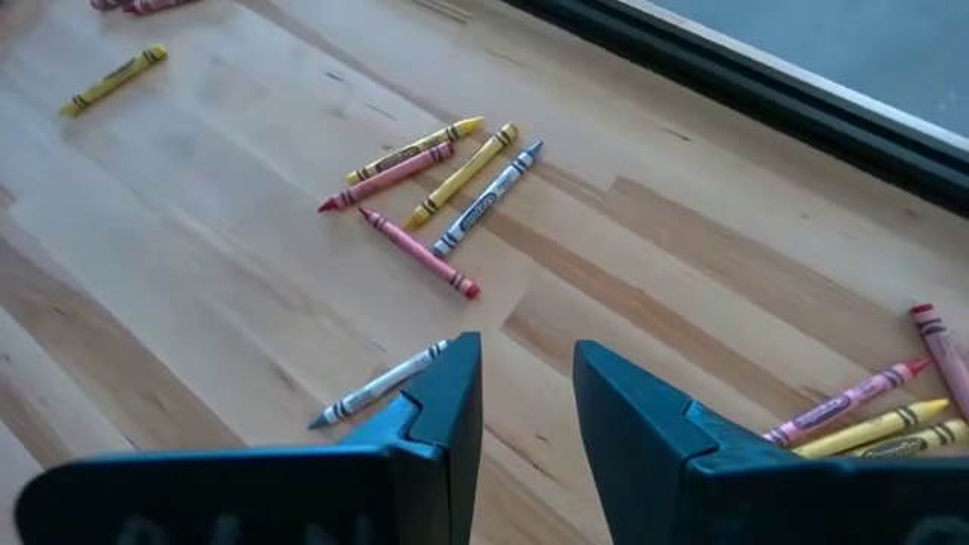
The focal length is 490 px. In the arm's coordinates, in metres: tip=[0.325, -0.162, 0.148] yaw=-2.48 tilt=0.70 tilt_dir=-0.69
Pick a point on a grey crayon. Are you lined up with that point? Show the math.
Grey crayon: at (379, 385)
Spot straight below the gripper: (569, 402)
Gap right in the picture ≈ -0.102 m
Gap up in the picture ≈ 0.009 m
Picture right, in the arm's axes = (cos(yaw), sin(yaw)) = (cos(-2.48), sin(-2.48)) = (-0.789, -0.614)
Picture up, in the arm's axes = (-sin(yaw), cos(yaw)) = (0.614, -0.789)
Move = gap right * picture right + gap up * picture up = -0.102 * (-0.789, -0.614) + 0.009 * (0.614, -0.789) = (0.086, 0.056) m
Goal = tip + move = (0.325, -0.162) + (0.086, 0.056) = (0.411, -0.106) m
Distance to move = sqrt(0.086^2 + 0.056^2) = 0.103 m
Lined up (within 0.02 m)? 0.103 >= 0.02, so no
